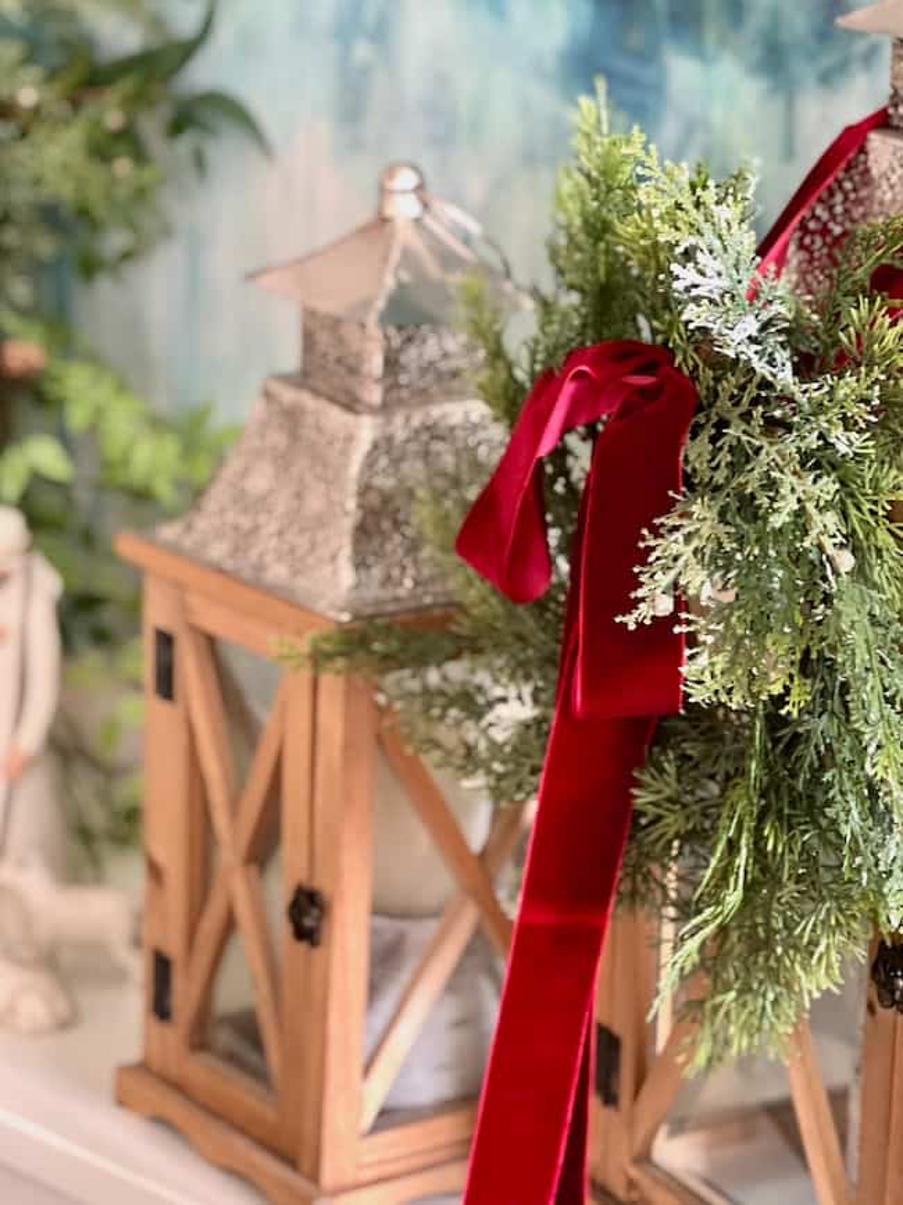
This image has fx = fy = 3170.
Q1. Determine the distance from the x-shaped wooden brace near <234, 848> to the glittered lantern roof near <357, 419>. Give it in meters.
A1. 0.21 m

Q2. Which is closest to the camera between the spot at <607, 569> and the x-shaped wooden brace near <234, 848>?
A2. the spot at <607, 569>

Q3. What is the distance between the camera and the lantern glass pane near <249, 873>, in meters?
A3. 1.43 m

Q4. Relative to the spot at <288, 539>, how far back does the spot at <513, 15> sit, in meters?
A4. 0.21 m

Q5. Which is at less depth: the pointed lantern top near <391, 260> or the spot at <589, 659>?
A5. the spot at <589, 659>

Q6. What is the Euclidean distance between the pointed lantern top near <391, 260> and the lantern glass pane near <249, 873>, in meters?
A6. 0.29 m

